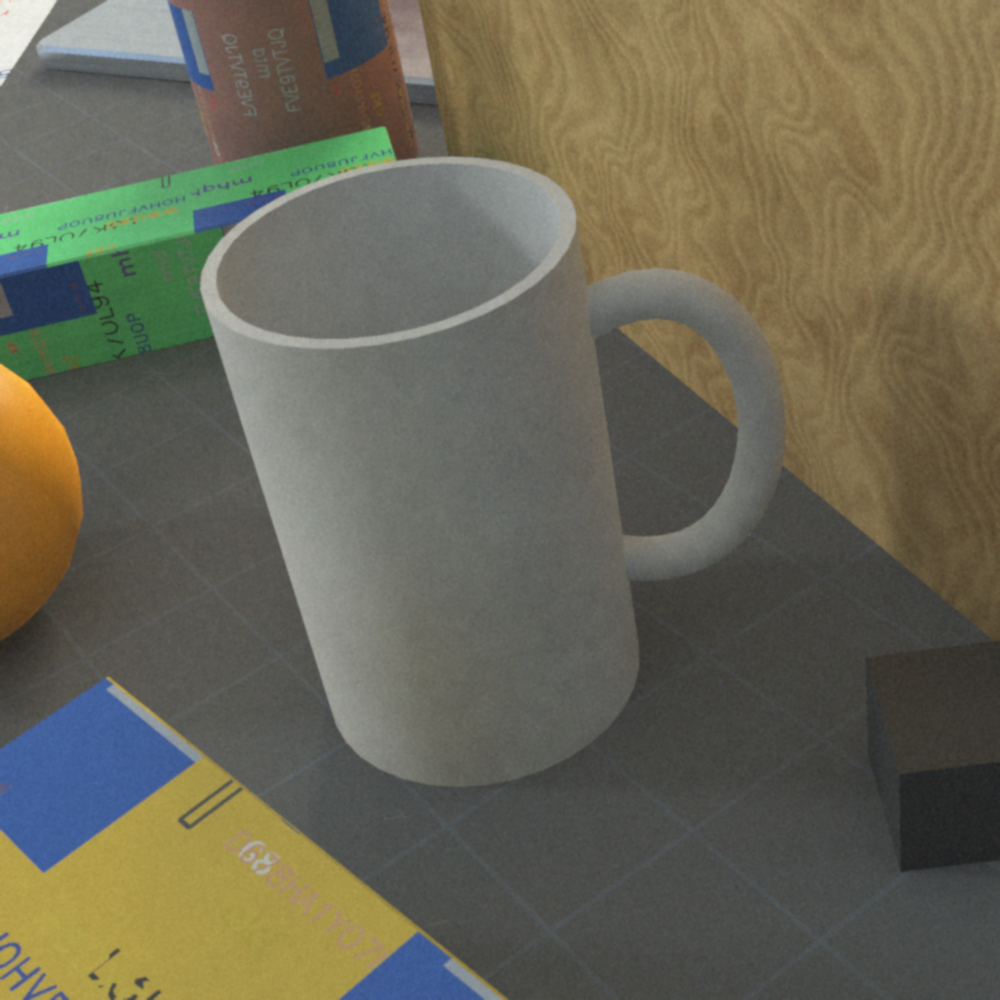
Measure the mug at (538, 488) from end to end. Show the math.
Real span ≈ 12.6 cm
Opposite edges: (435, 157), (611, 722)
Span in pixels = √((611 − 435)² + (722 − 157)²) = 592 px
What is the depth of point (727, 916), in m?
0.30
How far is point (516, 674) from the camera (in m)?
0.33
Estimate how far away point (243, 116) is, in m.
0.55
